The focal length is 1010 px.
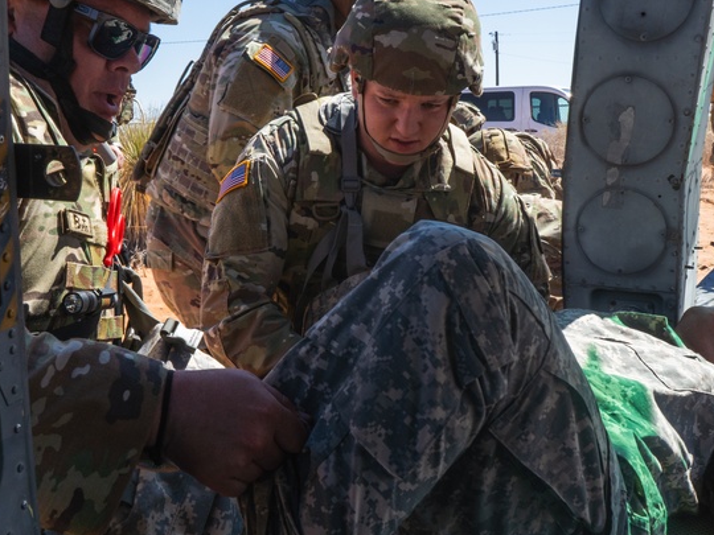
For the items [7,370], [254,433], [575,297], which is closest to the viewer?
[7,370]

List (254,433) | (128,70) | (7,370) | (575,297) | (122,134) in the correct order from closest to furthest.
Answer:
(7,370) → (254,433) → (128,70) → (575,297) → (122,134)

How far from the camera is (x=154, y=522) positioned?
6.75ft

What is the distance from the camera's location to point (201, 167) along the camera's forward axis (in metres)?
4.48

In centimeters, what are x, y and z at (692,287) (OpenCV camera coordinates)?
(132, 8, 410)

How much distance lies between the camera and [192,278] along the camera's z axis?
4.54 m

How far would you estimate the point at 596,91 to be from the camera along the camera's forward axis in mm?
3873

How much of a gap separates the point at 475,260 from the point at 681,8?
2428 mm

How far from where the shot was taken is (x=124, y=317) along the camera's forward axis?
2.60 m

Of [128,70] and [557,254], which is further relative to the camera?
[557,254]

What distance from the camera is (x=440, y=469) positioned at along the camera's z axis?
1.64m

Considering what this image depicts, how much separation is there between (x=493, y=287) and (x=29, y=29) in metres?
1.38

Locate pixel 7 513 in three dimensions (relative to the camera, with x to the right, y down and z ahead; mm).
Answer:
(-477, 335, 1369)

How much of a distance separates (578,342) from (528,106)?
14.2m

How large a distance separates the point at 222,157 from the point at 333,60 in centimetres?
130

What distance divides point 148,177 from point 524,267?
2.19 m

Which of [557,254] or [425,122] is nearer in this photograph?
[425,122]

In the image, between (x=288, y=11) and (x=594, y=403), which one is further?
(x=288, y=11)

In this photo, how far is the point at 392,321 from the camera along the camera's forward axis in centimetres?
165

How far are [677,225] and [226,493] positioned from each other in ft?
8.65

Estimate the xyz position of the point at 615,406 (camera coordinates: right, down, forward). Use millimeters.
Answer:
(585, 314, 2347)

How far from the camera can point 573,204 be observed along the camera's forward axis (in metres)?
3.99

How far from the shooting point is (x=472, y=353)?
1657 millimetres
